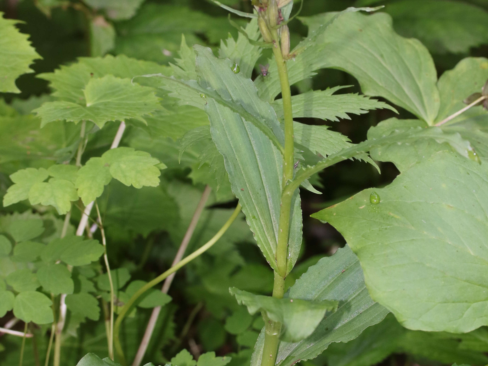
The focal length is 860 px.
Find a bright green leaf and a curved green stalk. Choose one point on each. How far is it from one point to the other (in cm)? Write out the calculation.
Bright green leaf: pixel (444, 247), depth: about 39.0 cm
Curved green stalk: pixel (163, 277), depth: about 46.7 cm
Offset across the image: about 14.1 cm
Depth offset = 46.7 - 39.0 = 7.7 cm
Straight-line distance = sqrt(offset across the image^2 + depth offset^2) = sqrt(14.1^2 + 7.7^2) = 16.1 cm
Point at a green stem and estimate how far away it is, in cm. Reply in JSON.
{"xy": [281, 247], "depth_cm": 38.7}
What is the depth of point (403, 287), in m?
0.379
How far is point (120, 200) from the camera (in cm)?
61.6
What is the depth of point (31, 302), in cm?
47.1
